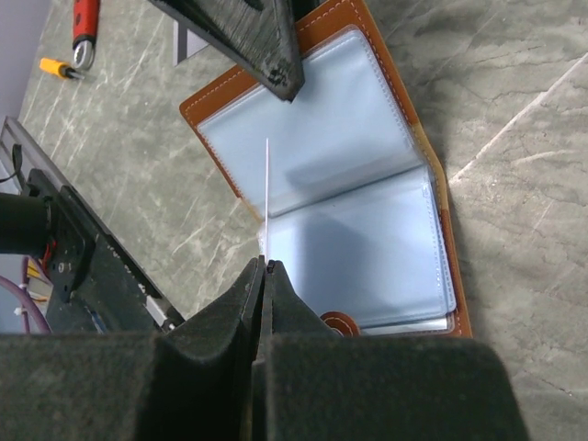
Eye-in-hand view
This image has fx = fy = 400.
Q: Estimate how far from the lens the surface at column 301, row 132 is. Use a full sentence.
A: Seen from the camera, the surface at column 301, row 132 lies at a depth of 173 mm.
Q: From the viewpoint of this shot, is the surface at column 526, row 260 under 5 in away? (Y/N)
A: N.
